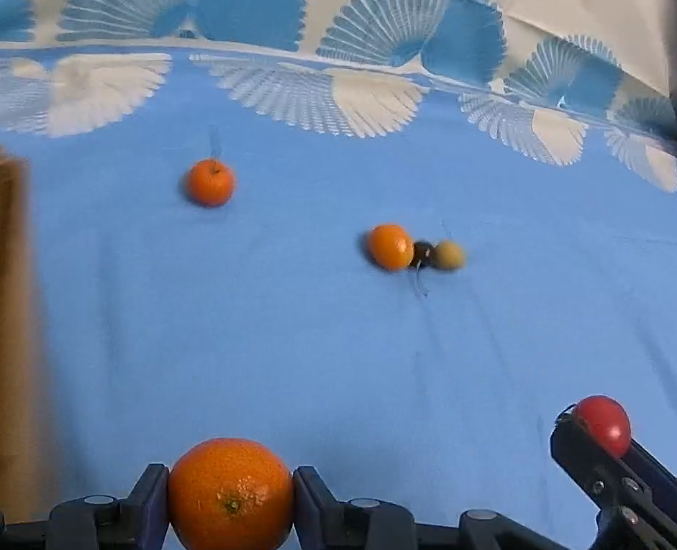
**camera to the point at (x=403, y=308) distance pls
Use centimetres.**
The depth is 43.1 cm.

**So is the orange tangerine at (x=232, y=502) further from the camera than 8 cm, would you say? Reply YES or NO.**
YES

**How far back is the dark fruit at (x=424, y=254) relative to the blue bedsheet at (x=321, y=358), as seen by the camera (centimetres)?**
8.2 cm behind.

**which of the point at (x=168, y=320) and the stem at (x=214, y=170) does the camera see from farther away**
The stem at (x=214, y=170) is the farther one.

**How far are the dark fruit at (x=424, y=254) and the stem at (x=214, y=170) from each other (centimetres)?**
Roughly 18.7 cm.

